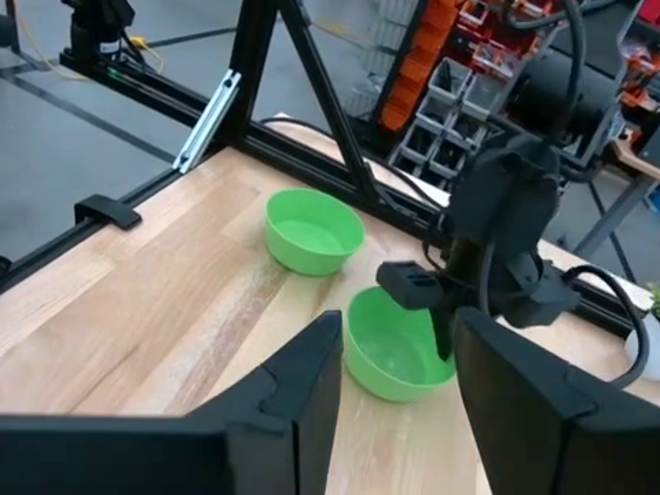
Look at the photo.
Tell me the distance from the viewpoint to the point at (184,98). Roughly is fine.
The depth is 0.69 m.

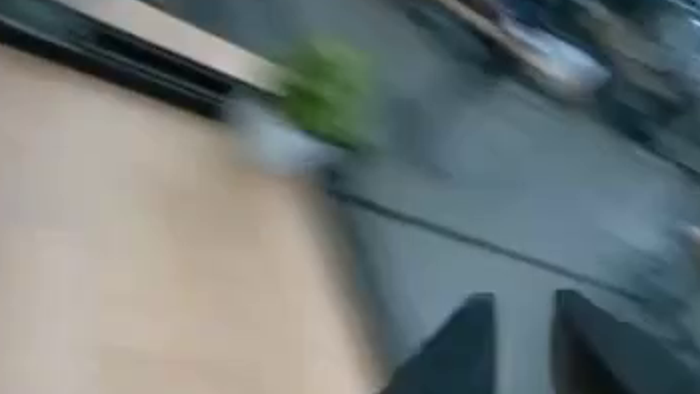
Tell me the distance from the viewpoint to the point at (207,203). Roughly is fine.
The depth is 0.61 m.

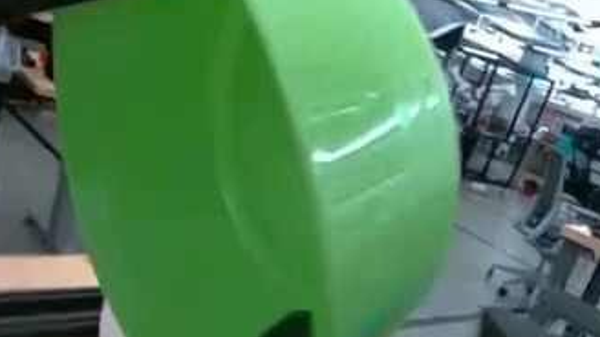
Tell me the distance from the viewpoint to the point at (392,301). Roughly is fine.
The depth is 0.10 m.

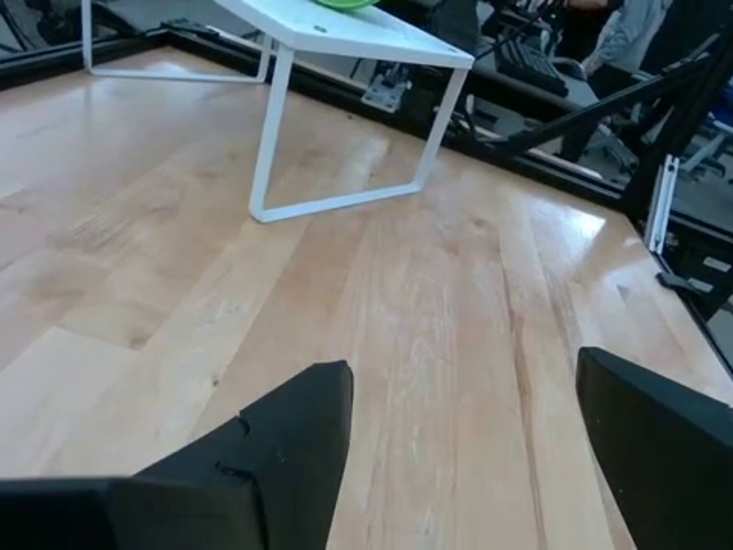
Tell me the distance from the viewpoint to the point at (504,478). Roughly is fine.
The depth is 0.28 m.

